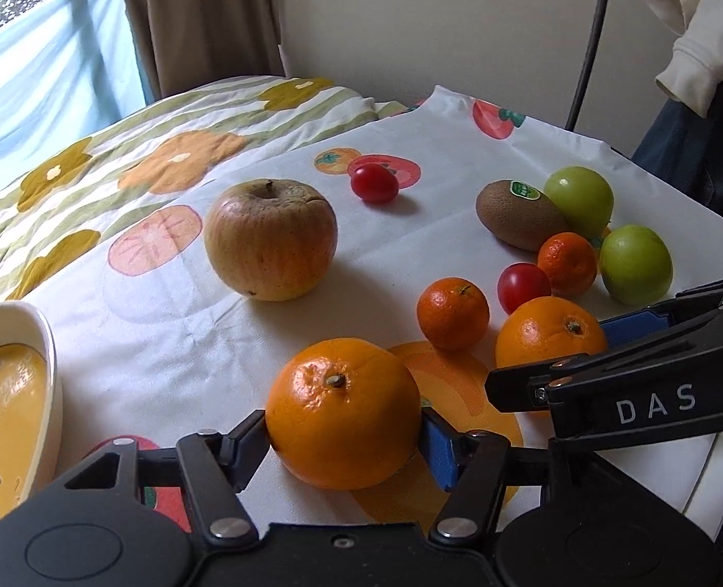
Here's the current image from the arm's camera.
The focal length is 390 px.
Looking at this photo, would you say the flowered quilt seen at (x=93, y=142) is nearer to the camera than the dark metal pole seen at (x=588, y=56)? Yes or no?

No.

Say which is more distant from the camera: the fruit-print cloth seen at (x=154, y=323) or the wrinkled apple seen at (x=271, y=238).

The fruit-print cloth is deeper.

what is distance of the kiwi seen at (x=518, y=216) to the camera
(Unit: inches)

It's 8.9in away.

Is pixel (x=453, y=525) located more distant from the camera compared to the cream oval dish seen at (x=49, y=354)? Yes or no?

No.

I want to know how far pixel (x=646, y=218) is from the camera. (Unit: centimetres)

The depth is 23.5cm.

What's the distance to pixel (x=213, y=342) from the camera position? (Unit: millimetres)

Somewhere near 199mm.

